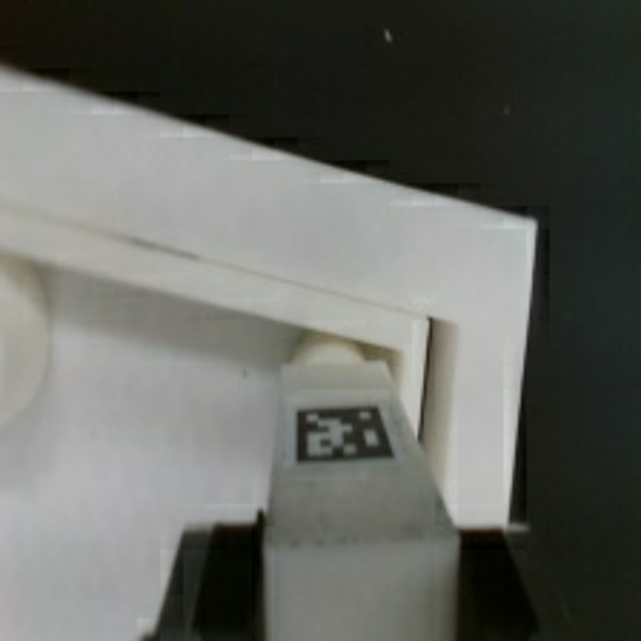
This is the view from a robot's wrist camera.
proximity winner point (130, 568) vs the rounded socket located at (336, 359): The rounded socket located at (336, 359)
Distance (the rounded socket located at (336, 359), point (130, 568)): 8.8 centimetres
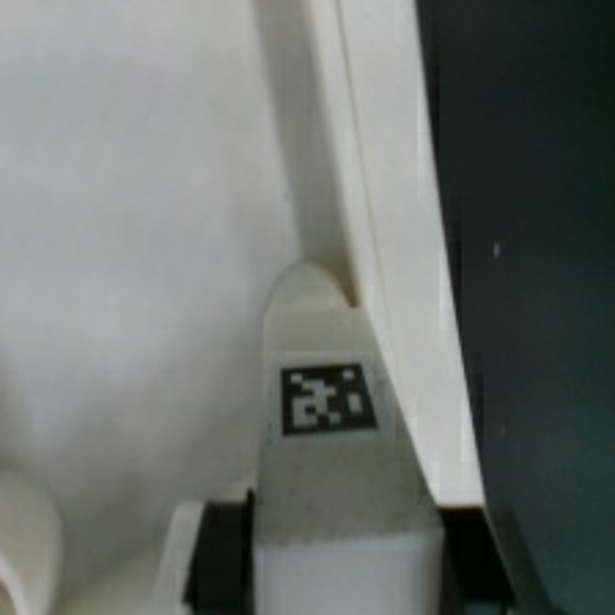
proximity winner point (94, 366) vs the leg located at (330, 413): The leg located at (330, 413)
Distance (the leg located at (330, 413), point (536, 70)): 12.2 centimetres
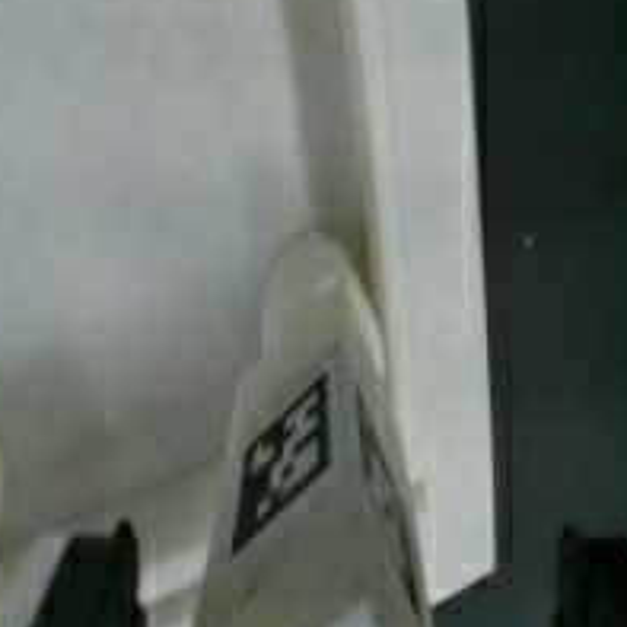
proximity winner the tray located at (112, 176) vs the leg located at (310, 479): The leg
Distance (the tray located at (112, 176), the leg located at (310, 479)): 8.8 centimetres
